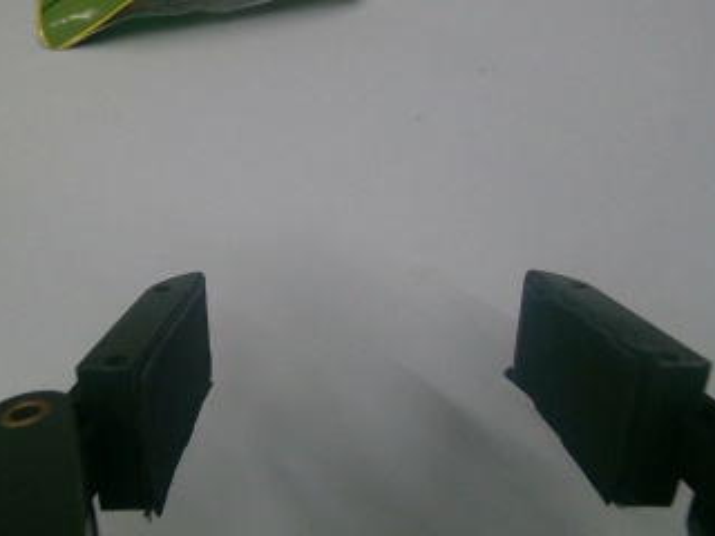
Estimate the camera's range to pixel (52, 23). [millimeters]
195 mm

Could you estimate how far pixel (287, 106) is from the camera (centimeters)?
18.2 cm

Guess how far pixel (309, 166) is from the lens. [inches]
6.5 in

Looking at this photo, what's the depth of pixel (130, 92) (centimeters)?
18.2 cm

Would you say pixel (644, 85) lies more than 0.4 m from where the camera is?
no

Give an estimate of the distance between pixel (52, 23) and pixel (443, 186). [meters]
0.178 m

